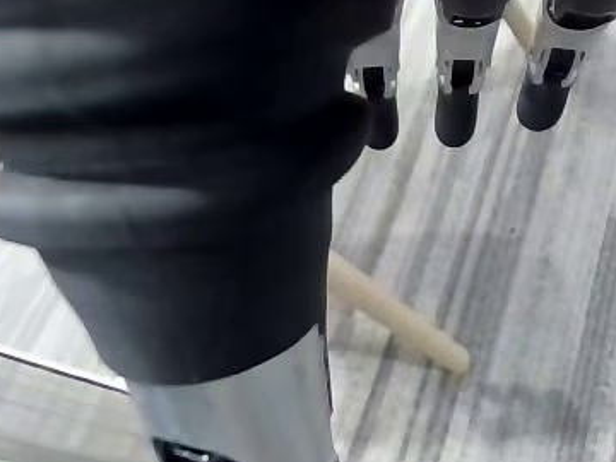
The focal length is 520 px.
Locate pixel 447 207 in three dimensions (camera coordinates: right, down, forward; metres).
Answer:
(0.155, -0.026, 0.562)

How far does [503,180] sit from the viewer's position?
0.518m

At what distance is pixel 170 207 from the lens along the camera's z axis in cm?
4.8

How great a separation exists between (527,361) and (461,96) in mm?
313

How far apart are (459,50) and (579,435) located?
0.324 m

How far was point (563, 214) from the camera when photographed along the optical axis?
1.459ft

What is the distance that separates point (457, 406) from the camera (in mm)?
434

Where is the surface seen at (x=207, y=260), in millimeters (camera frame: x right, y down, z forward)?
(-9, 3, 51)

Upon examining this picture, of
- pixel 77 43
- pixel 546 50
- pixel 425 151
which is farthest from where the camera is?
pixel 425 151

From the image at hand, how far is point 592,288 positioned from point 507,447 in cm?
14.4

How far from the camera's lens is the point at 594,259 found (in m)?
0.403

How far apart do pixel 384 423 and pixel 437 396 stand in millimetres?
62

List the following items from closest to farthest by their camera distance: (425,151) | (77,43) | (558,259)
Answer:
(77,43)
(558,259)
(425,151)

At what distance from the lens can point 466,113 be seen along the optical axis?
0.172 meters

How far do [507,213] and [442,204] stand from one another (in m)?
0.089

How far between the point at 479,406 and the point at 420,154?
0.331m

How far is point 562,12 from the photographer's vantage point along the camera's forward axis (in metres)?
0.115

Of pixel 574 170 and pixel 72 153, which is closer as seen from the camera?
pixel 72 153

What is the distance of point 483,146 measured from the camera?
566 mm

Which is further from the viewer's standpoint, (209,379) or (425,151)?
(425,151)

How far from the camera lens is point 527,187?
1.613 feet

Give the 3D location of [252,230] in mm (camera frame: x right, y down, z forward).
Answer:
(-5, 0, 50)

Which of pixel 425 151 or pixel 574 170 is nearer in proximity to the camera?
pixel 574 170
